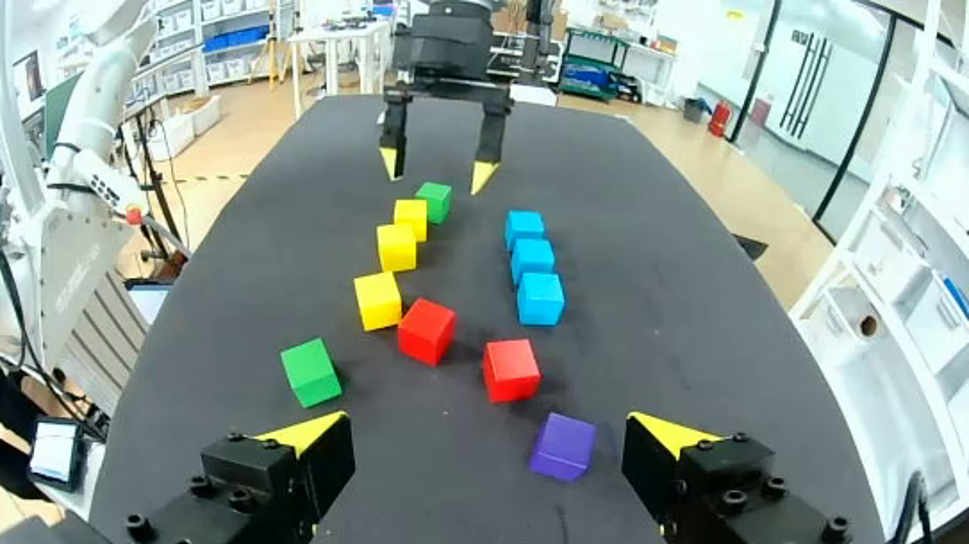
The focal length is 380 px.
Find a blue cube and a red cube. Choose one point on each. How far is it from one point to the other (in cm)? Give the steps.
Blue cube: pixel (539, 289), depth ~ 29.2 cm
Red cube: pixel (513, 375), depth ~ 23.2 cm
Gap in the image plane ~ 5.8 cm
Depth gap = 29.2 - 23.2 = 6.0 cm
Distance = sqrt(gap in the image plane**2 + depth gap**2) = sqrt(5.8**2 + 6.0**2) = 8.3 cm
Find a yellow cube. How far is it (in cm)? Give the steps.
Pixel: (377, 291)
Edges: (373, 276), (384, 326)
Size in pixels = sqrt((384 - 373)**2 + (326 - 276)**2) = 51 px
Real size ~ 3.9 cm
Depth = focal length * real size / size in pixels = 380 * 3.9 / 51 = 29.1 cm
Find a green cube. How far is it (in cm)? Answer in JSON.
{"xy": [306, 362], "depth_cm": 21.1}
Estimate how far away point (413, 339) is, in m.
0.25
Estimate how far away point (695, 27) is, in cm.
353.4
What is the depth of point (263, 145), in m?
2.11
